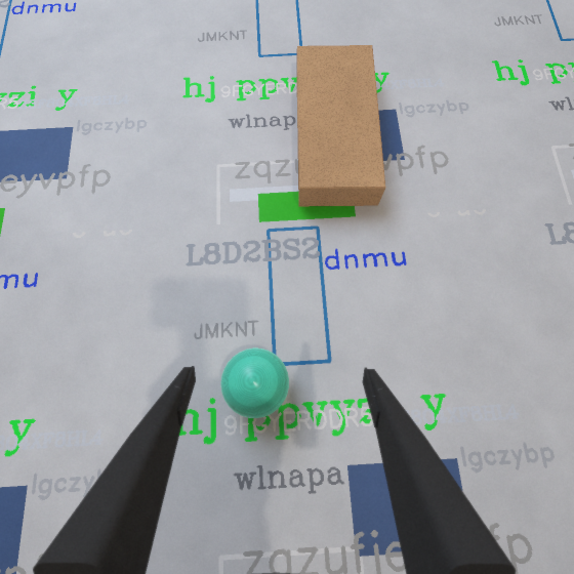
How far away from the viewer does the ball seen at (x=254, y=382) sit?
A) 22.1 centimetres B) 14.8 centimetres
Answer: A) 22.1 centimetres
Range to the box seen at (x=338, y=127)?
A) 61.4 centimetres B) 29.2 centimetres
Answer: B) 29.2 centimetres
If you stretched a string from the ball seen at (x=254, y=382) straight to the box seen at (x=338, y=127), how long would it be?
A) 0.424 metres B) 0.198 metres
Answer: B) 0.198 metres
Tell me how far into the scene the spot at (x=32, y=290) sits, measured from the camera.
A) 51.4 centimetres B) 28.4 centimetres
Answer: B) 28.4 centimetres
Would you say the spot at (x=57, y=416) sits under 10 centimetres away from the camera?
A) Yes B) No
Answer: B) No
